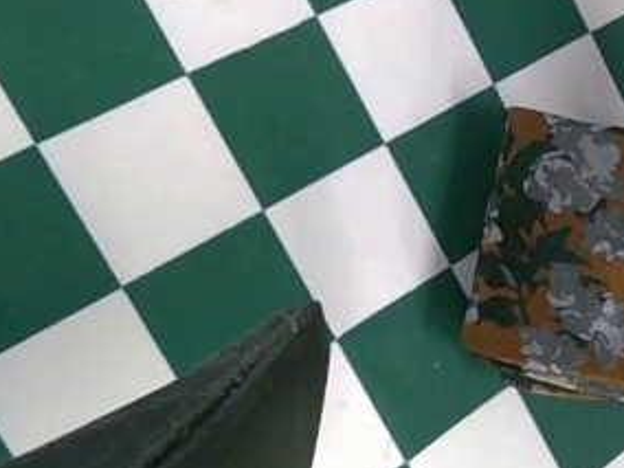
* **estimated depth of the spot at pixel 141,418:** 10 cm
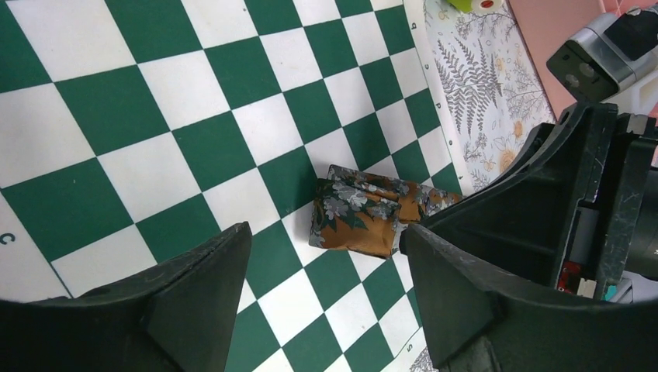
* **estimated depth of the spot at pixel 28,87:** 15 cm
